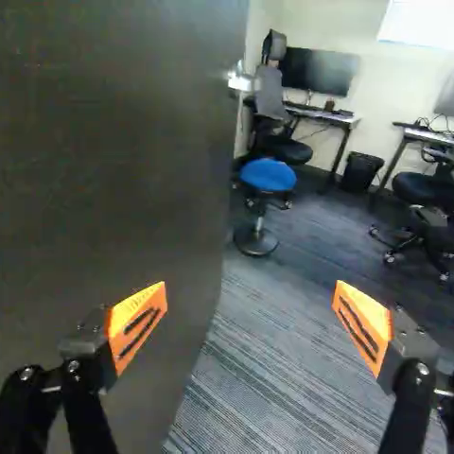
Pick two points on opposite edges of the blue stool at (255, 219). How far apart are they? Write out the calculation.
Real span ≈ 61.4 cm
Edges: (245, 254), (273, 160)
Span in the image = √((273 - 245)² + (254 - 160)²) = 98 px
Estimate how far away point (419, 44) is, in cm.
197.1
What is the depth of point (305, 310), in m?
1.24
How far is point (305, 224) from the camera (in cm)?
195.2
